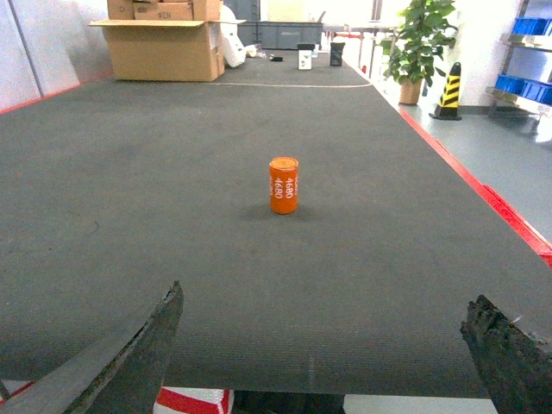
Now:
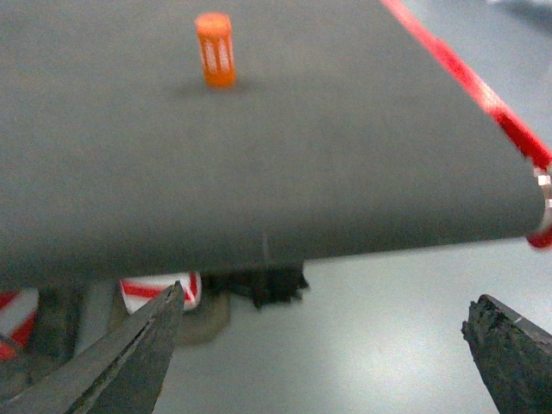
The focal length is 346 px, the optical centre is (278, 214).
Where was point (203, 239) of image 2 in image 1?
[251, 354]
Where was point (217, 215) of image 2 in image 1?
[268, 332]
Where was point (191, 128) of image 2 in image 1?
[254, 246]
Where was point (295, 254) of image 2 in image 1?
[340, 385]
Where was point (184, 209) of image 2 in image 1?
[238, 322]
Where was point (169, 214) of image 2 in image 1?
[224, 325]
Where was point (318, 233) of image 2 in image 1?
[365, 364]
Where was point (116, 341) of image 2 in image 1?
on the gripper
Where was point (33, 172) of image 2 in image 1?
[115, 272]
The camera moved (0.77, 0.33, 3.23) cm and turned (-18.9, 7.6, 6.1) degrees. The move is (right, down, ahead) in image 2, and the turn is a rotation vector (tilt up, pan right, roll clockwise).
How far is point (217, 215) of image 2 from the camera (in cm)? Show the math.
Same point in image 1: (268, 332)
Lens distortion: small
Corrected for the turn = (268, 332) rotated by (18.9, -7.6, -6.1) degrees = (229, 217)
Shift in x = 229 - 217 = 12 px
Pixels from centre = 229 - 278 = -49 px
Depth = (focal length · move right - pixels from centre · move ahead) / shift = (346 · 0.77 - (-49) · 3.23) / 12 = (266.42 - (-158.27)) / 12 = 424.69 / 12 = 35.4 cm
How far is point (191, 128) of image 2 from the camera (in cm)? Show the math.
Same point in image 1: (254, 246)
Lens distortion: small
Corrected for the turn = (254, 246) rotated by (18.9, -7.6, -6.1) degrees = (203, 135)
Shift in x = 203 - 191 = 12 px
Pixels from centre = 203 - 278 = -75 px
Depth = (focal length · move right - pixels from centre · move ahead) / shift = (346 · 0.77 - (-75) · 3.23) / 12 = (266.42 - (-242.25)) / 12 = 508.67 / 12 = 42.4 cm
